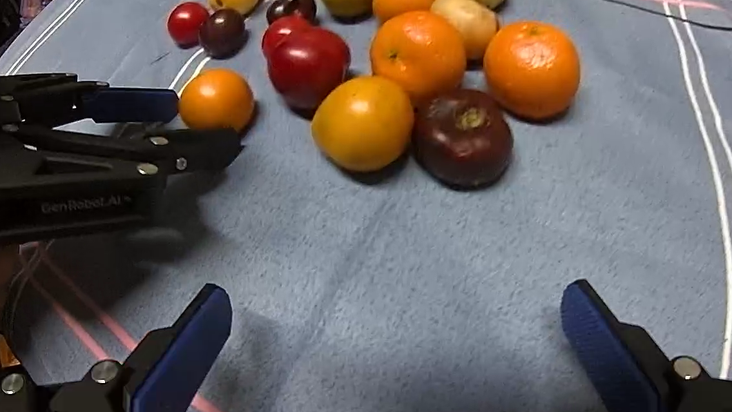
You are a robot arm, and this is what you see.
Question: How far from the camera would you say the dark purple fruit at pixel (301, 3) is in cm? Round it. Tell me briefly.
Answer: Approximately 22 cm.

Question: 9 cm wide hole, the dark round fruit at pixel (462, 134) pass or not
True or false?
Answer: true

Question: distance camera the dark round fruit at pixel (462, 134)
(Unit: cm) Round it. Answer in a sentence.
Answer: The depth is 15 cm.

